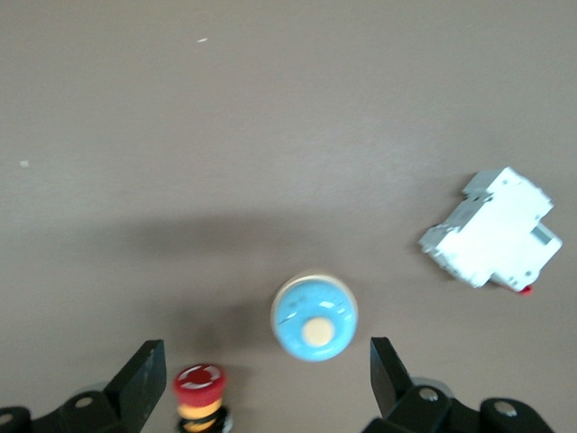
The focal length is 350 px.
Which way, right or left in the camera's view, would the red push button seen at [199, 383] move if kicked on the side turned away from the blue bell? right
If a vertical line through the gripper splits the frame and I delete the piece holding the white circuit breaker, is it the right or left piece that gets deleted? right
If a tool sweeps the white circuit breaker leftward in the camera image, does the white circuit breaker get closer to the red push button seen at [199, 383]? yes
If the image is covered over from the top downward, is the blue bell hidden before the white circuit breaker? no
